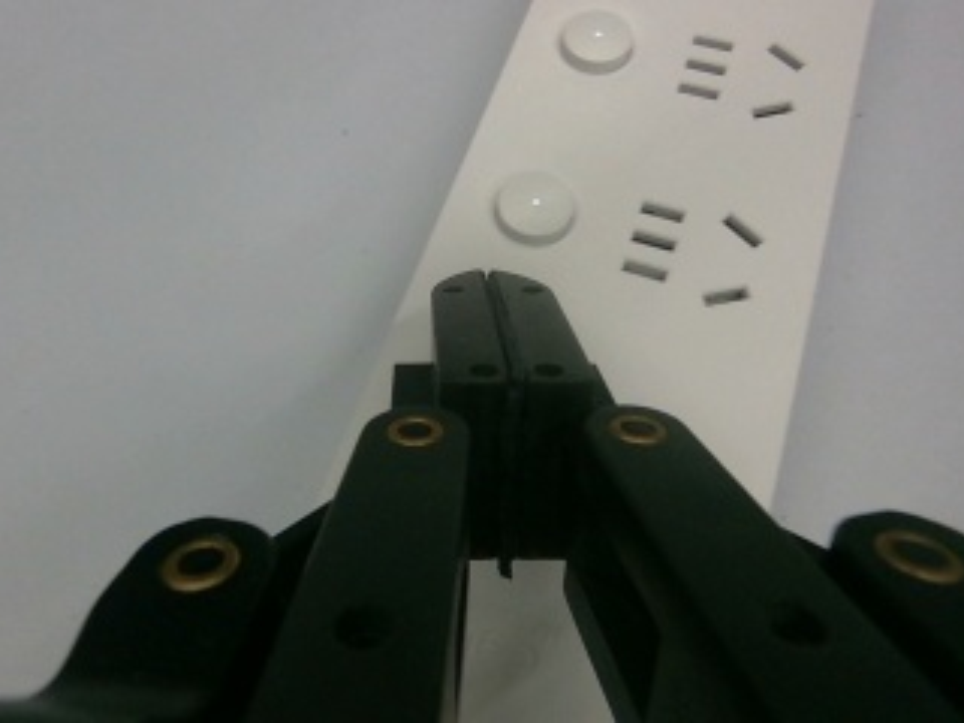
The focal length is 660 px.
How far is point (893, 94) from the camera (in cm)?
16.5
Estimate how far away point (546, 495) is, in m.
0.083
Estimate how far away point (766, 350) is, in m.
0.112
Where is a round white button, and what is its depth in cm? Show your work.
Location: (531, 206)
Edges: (495, 209), (573, 209)
Apparent size = 573 − 495 = 78 px
Actual size ≈ 1.5 cm
Distance = focal length × actual size / apparent size = 660 × 1.5 / 78 = 12.7 cm
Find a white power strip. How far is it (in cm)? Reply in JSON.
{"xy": [688, 302], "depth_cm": 11.7}
